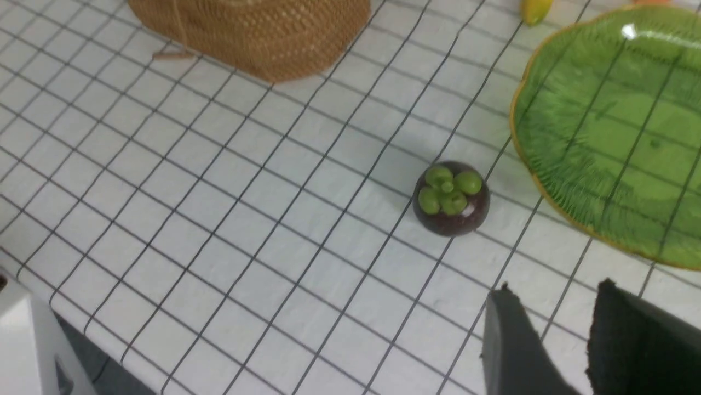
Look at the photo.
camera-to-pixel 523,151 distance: 424mm
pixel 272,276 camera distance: 437mm
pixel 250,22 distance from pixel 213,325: 262mm
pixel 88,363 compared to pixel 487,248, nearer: pixel 487,248
